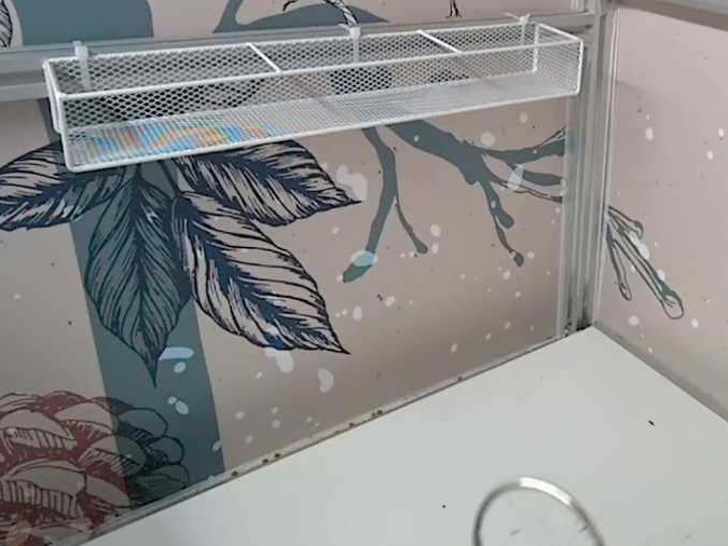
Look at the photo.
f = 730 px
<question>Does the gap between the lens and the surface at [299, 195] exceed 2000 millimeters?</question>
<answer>No.</answer>
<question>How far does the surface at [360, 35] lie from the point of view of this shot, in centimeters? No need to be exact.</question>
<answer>67</answer>
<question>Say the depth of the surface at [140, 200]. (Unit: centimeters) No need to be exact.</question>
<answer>69</answer>
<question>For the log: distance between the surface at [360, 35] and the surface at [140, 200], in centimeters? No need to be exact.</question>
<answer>23</answer>
